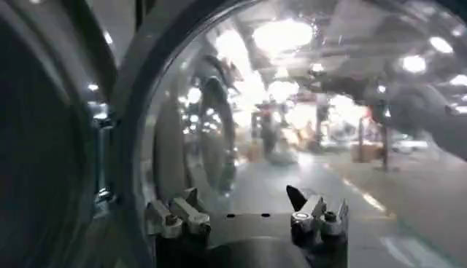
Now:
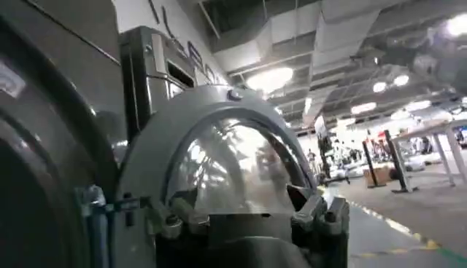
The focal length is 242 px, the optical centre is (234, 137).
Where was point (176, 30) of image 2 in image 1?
out of view
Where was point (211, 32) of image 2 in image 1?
out of view
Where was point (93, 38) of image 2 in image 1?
out of view
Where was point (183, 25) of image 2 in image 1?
out of view
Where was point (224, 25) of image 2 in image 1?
out of view
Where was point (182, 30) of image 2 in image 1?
out of view
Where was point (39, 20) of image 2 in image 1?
out of view
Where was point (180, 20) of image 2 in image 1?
out of view
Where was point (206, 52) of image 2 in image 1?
out of view
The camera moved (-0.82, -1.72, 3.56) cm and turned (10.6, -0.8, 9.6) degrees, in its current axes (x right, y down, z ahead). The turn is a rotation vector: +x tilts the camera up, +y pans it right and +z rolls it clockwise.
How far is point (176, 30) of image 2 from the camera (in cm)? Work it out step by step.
Match in image 1: out of view, so can't triangulate
Estimated depth ≈ 337.0 cm
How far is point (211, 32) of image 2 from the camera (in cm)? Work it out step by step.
Match in image 1: out of view, so can't triangulate
Estimated depth ≈ 552.7 cm
